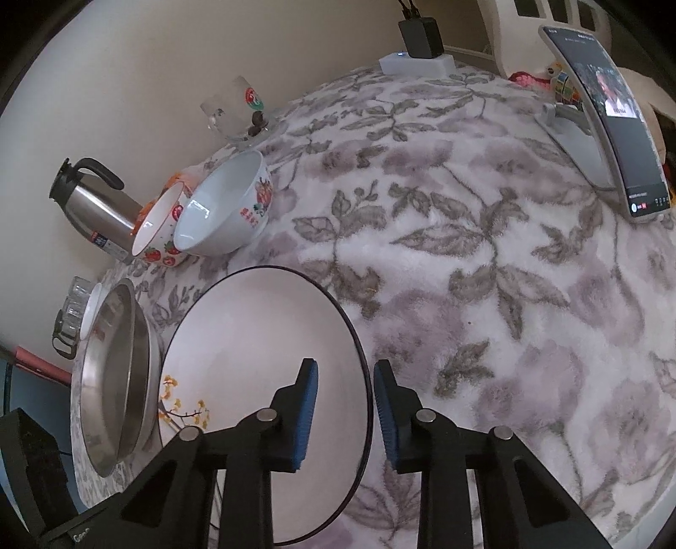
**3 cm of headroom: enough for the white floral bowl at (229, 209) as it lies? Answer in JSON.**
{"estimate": false}

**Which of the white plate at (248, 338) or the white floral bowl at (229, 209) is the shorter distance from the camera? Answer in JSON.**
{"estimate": "white plate"}

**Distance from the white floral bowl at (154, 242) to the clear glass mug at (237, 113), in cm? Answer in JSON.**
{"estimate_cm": 22.7}

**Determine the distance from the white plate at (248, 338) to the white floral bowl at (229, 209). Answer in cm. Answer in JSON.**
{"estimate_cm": 14.0}

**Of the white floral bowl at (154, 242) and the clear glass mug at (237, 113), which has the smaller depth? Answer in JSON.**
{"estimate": "white floral bowl"}

